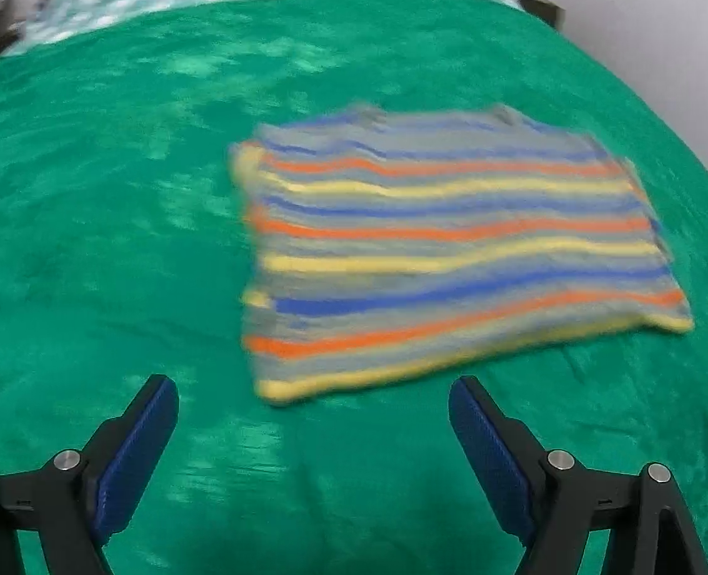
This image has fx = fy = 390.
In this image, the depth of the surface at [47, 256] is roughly 26 cm.
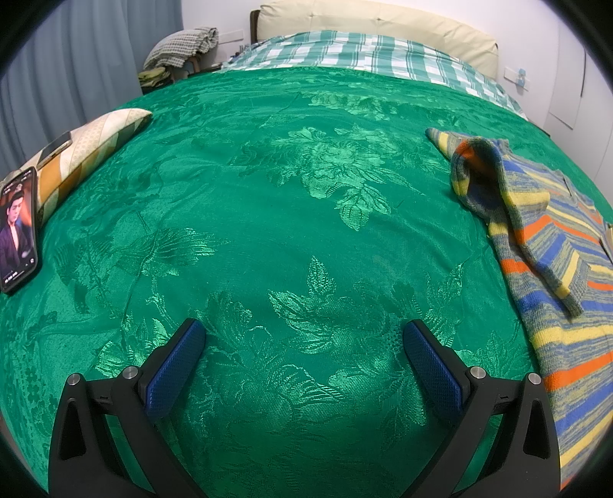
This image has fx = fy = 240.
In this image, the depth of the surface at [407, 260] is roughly 11 cm.
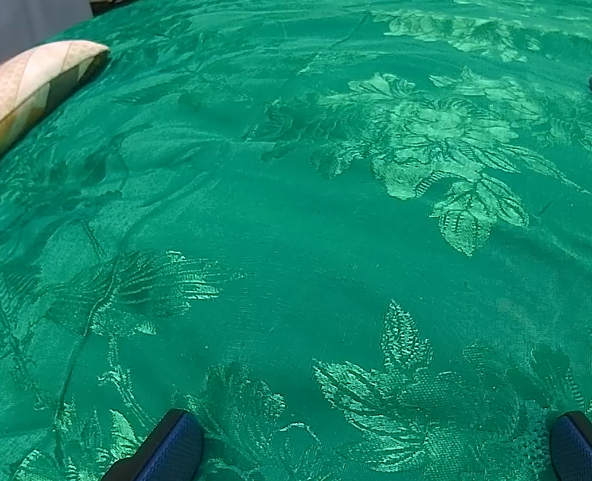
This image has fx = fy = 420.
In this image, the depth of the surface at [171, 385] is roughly 10 cm.
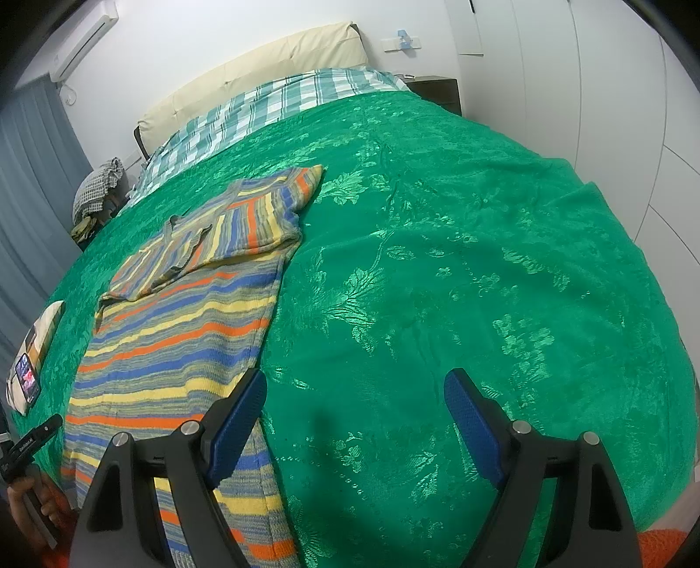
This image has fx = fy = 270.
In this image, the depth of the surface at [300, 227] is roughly 27 cm.
